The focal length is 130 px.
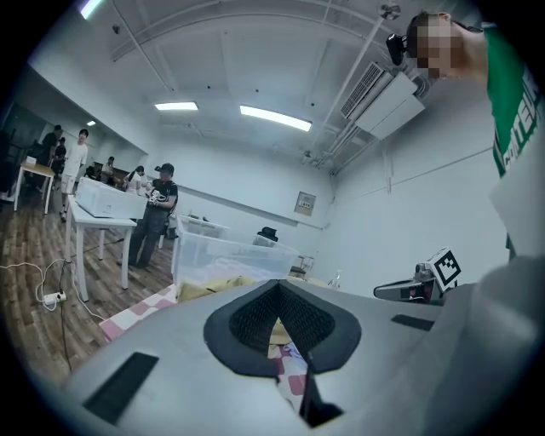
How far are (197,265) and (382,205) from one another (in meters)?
2.127

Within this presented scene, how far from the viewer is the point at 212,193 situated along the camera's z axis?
3110mm

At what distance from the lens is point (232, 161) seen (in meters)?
3.168

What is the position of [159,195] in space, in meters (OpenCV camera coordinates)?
(-1.514, -0.290, 1.345)

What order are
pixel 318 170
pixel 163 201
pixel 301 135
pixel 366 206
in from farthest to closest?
pixel 318 170
pixel 301 135
pixel 366 206
pixel 163 201

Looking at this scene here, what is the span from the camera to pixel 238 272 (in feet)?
1.528

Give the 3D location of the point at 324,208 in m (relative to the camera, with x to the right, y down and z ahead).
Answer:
(1.294, -0.241, 3.219)

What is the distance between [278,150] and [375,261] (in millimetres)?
3207

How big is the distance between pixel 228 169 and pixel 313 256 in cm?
316.9

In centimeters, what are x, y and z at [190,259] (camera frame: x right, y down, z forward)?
(-26.1, 12.9, 34.5)

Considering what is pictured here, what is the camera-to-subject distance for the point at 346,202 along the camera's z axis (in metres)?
2.538

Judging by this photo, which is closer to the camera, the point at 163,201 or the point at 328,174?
the point at 163,201

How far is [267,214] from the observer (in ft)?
10.535

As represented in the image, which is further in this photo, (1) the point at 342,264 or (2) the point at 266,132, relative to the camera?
(2) the point at 266,132

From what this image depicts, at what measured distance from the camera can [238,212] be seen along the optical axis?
3.187 metres

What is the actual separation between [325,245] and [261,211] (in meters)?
1.776

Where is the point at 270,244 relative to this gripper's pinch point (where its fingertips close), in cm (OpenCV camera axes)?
(-4.1, 14.1, 79.0)

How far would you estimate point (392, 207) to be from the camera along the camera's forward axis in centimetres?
131.4

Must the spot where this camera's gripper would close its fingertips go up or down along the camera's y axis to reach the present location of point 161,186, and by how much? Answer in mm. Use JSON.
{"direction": "up", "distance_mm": 483}

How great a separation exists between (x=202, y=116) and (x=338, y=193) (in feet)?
13.095

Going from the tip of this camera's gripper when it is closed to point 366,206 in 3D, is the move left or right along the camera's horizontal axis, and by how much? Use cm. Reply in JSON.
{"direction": "right", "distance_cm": 149.7}

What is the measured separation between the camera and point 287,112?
2.142 meters

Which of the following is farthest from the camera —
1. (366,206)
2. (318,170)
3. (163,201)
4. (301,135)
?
(318,170)

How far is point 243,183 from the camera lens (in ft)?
10.362

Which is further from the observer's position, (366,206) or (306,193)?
(306,193)

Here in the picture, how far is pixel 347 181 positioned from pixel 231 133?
10.022 feet

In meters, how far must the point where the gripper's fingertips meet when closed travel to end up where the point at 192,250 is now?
0.350
